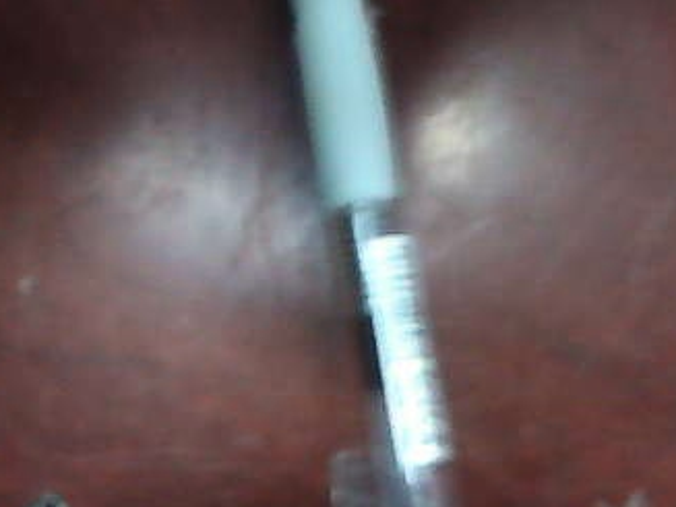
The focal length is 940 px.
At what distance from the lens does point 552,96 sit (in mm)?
132

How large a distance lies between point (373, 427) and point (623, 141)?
0.05m

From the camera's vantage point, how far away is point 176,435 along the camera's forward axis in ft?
0.43

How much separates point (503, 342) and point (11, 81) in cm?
7.9

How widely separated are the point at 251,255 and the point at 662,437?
6.1 centimetres

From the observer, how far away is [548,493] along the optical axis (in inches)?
5.03

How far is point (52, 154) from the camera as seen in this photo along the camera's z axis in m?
0.14

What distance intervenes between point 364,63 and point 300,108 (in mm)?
13

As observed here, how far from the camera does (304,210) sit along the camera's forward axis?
0.13 m

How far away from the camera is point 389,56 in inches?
5.26

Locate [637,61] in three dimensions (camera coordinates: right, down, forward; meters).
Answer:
(0.043, -0.028, 0.132)

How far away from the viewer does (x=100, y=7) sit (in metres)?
0.14

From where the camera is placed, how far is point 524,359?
129 mm

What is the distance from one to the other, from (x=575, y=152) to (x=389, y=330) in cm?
3.7

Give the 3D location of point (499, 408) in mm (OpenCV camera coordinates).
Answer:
(22, 21, 129)

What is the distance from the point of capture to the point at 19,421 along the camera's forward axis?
0.437 feet

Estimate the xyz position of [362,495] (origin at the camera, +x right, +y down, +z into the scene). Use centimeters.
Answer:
(0.3, 3.2, 12.9)

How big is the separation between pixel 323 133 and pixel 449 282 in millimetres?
27
